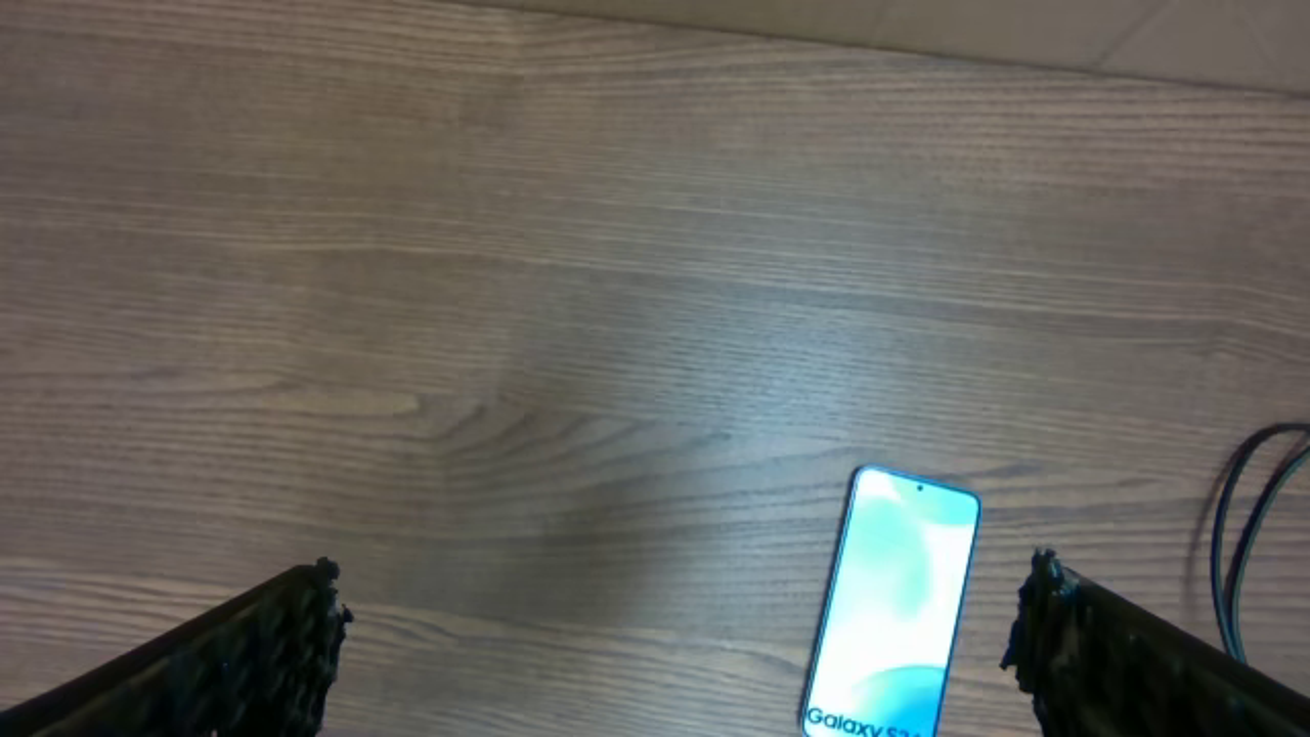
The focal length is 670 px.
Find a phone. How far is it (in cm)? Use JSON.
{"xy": [889, 627], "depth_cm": 37.8}
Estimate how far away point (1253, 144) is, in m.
0.421
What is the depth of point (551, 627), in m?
0.384
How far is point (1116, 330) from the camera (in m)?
0.407
